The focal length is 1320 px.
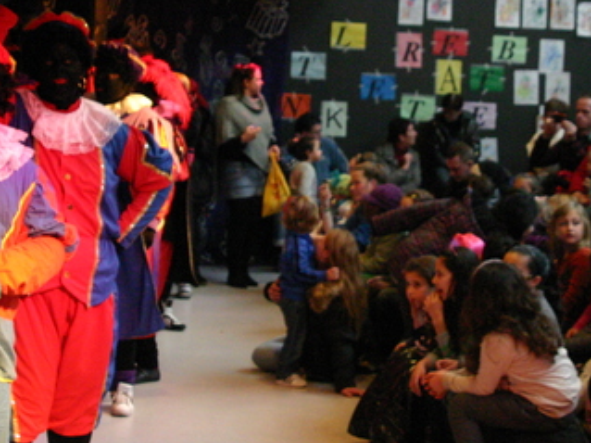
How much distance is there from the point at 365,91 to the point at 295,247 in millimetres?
4734

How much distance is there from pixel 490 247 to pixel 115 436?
1977 millimetres

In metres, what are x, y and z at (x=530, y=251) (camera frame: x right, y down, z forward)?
(1.00, 0.13, 5.59)

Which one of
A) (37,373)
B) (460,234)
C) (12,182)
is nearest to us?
(12,182)

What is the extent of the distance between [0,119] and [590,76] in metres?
8.33

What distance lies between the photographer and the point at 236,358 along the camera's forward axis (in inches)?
300

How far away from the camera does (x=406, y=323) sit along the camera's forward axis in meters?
6.69

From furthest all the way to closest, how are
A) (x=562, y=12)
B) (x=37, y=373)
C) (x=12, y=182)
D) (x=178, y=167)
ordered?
(x=562, y=12), (x=178, y=167), (x=37, y=373), (x=12, y=182)

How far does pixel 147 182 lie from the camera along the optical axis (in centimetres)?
455

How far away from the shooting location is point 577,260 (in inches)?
237

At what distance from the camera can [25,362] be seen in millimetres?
4166

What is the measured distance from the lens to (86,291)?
425 cm

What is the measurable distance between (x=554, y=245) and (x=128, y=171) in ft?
8.44

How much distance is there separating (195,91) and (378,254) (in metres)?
1.78

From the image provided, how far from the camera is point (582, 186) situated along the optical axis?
8206 millimetres

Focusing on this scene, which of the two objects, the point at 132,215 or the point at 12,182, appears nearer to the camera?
the point at 12,182

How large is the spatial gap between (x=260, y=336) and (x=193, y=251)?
54.5 inches

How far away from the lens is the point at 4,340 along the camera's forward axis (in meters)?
3.45

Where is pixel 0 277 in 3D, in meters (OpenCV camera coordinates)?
(-0.75, 0.14, 3.43)

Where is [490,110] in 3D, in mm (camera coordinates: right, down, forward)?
(1712, -977, 11518)

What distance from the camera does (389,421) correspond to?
5.56 metres

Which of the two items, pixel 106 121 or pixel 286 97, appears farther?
pixel 286 97

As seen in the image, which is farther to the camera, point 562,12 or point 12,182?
point 562,12
